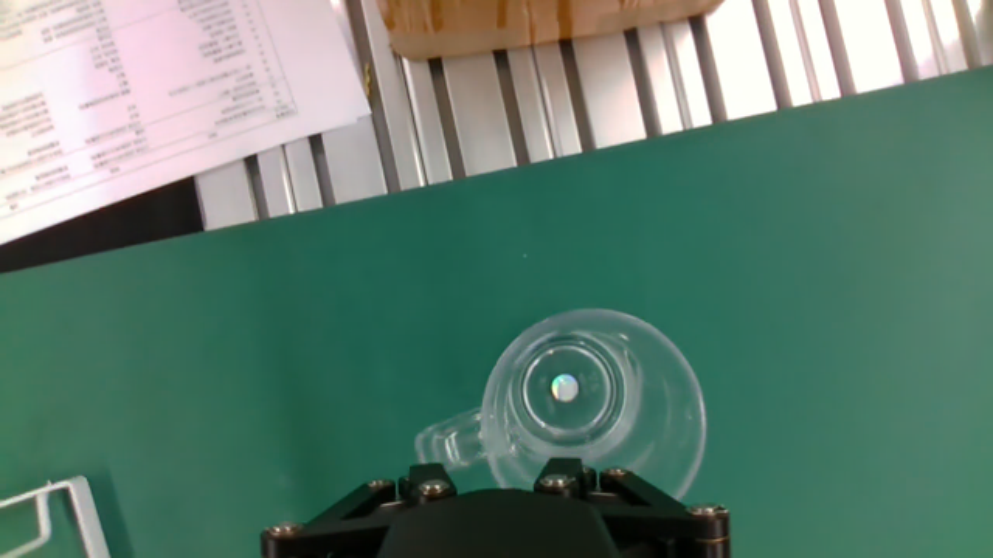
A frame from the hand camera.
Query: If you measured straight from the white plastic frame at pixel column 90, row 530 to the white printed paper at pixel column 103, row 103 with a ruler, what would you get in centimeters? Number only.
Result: 24.9
